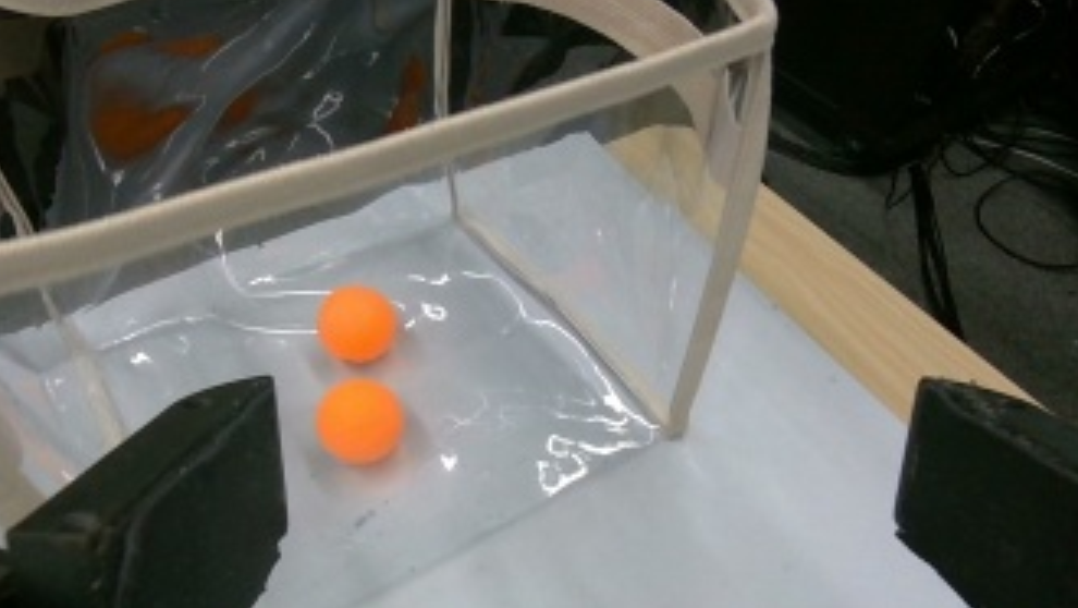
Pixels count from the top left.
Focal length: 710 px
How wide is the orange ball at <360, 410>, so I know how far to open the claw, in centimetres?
approximately 4.1 centimetres
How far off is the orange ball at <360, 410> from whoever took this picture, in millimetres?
approximately 344 millimetres
